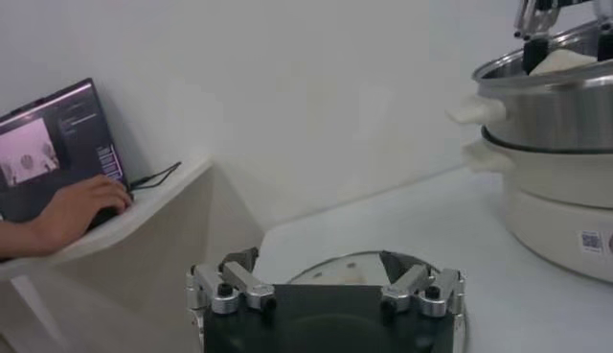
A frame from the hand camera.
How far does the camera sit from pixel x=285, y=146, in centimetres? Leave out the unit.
67

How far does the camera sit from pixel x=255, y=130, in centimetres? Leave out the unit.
67

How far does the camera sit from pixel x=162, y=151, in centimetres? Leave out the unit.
70

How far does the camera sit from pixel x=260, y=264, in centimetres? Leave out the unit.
59

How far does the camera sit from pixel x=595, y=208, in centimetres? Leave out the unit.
28

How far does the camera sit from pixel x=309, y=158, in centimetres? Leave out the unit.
68

